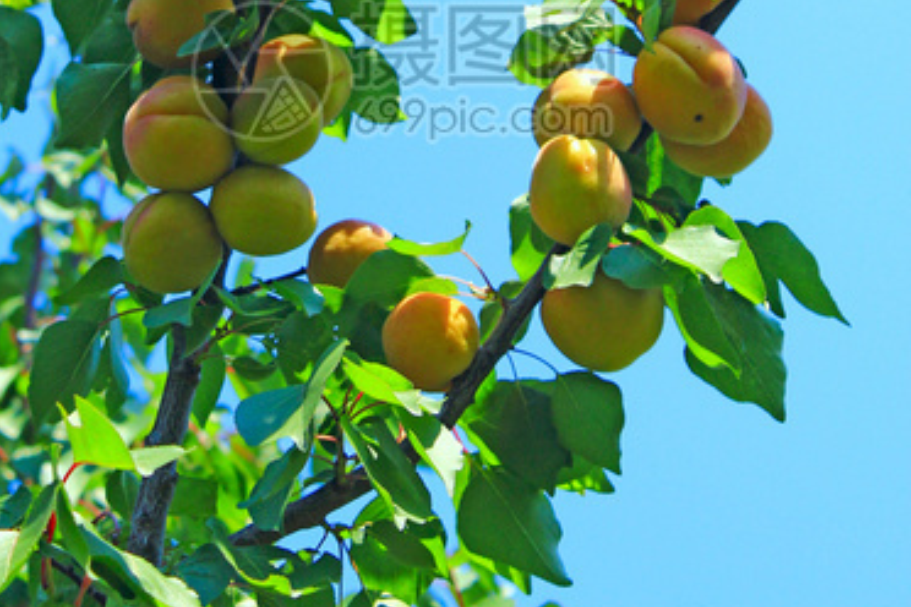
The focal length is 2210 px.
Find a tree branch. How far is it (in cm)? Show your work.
Location: (446, 417)
Endpoints: (236, 549), (564, 253)
Apparent size = √((564 - 236)² + (549 - 253)²) = 442 px
Physical size ≈ 18.2 cm
Distance from the camera = focal length × physical size / apparent size = 2210 × 18.2 / 442 = 91.0 cm
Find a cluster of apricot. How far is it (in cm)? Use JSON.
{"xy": [608, 128], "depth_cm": 91.4}
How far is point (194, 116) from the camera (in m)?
0.95
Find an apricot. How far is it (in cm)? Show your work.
Location: (689, 86)
Endpoints: (659, 35), (721, 138)
Apparent size = √((721 - 659)² + (138 - 35)²) = 120 px
Physical size ≈ 4.8 cm
Distance from the camera = focal length × physical size / apparent size = 2210 × 4.8 / 120 = 88.4 cm
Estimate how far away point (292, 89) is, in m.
0.95
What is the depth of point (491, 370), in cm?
91.9
